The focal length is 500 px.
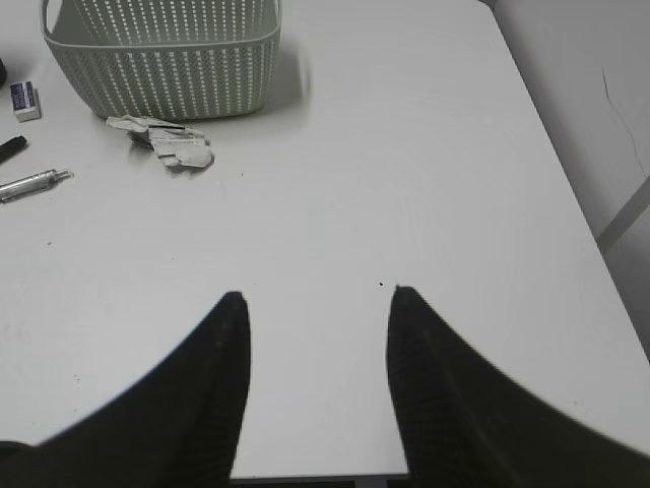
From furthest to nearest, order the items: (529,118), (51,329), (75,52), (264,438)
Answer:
(529,118) → (75,52) → (51,329) → (264,438)

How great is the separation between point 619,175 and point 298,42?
0.366 metres

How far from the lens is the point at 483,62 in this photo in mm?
581

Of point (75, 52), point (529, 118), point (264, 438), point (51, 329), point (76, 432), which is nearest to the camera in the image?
point (76, 432)

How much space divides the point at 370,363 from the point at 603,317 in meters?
0.187

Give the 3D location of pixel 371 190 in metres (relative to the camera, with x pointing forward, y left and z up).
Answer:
(0.448, -0.040, 0.032)

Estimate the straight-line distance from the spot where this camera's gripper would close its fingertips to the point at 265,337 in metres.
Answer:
0.245

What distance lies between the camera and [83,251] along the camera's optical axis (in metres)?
0.391

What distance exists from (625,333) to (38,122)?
1.764 feet

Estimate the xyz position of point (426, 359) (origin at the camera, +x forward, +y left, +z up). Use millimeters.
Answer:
(88, -18, -24)

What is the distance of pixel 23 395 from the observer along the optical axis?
322mm

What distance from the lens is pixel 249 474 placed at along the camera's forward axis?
0.992 ft

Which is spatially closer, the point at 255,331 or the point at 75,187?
the point at 255,331

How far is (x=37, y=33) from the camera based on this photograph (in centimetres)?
56.4

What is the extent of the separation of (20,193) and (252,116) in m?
0.215

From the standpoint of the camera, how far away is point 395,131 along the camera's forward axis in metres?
0.499

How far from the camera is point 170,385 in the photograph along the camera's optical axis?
0.078m

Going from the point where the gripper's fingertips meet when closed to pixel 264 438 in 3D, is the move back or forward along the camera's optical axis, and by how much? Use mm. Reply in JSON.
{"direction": "forward", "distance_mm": 194}

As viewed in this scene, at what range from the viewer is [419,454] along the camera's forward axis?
95 millimetres

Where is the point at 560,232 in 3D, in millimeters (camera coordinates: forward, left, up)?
(433, -201, -5)

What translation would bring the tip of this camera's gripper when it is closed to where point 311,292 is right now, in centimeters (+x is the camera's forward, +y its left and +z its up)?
(25.9, 1.1, -2.5)

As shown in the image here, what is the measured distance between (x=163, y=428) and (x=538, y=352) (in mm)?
350

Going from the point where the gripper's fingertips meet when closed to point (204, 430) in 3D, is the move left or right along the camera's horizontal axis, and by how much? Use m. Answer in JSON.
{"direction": "left", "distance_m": 0.018}

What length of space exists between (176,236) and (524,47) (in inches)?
18.46

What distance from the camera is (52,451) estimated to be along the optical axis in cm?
6.1

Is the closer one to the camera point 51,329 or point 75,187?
point 51,329

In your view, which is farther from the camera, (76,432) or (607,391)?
(607,391)
